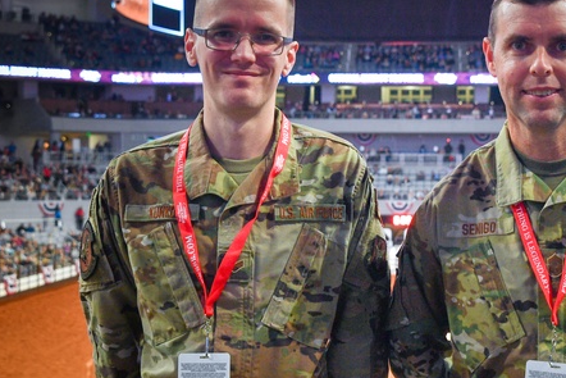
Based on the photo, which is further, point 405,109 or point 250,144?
point 405,109

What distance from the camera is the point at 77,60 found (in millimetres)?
57248

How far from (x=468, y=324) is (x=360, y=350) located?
0.50 m

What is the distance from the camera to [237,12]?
3.60m

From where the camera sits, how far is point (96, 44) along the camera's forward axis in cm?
5924

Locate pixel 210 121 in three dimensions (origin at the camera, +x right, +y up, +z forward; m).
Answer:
(-0.29, 0.28, 3.80)

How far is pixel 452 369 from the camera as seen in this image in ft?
11.8

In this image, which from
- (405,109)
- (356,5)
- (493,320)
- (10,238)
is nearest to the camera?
(493,320)

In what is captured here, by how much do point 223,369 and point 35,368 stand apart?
56.3ft

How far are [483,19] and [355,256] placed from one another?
22.5 m

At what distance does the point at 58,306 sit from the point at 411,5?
13840 millimetres

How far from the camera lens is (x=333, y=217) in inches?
143

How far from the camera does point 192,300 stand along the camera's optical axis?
3553 millimetres

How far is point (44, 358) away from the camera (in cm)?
2064

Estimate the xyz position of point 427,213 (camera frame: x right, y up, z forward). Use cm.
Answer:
(59, -10, 363)

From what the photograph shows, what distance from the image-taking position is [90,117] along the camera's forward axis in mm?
56540

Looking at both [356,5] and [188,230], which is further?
[356,5]

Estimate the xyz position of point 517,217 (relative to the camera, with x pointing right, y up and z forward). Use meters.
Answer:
(0.92, -0.11, 3.45)

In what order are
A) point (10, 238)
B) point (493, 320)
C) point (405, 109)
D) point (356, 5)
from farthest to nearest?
point (405, 109), point (10, 238), point (356, 5), point (493, 320)

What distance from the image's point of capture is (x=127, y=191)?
3815 mm

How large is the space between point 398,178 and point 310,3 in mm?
23351

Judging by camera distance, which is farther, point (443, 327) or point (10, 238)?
point (10, 238)

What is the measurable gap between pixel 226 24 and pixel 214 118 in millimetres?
394
